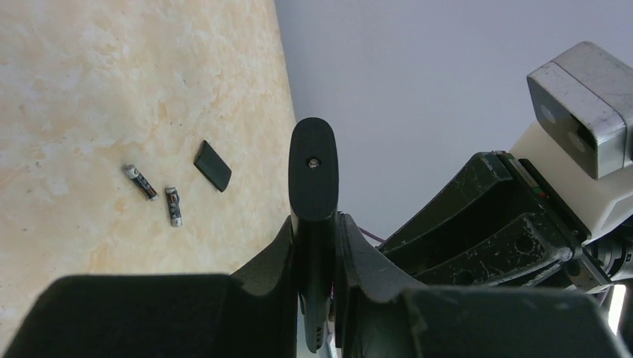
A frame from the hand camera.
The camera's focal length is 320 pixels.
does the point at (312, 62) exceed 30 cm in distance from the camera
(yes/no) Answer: Yes.
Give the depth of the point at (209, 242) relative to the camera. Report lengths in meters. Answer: 0.411 m.
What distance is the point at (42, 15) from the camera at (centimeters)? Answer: 23.3 cm.
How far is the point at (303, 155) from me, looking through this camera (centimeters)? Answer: 9.7 cm.
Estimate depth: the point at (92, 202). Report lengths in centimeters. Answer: 26.1 cm.
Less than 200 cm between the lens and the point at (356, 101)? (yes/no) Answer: Yes.
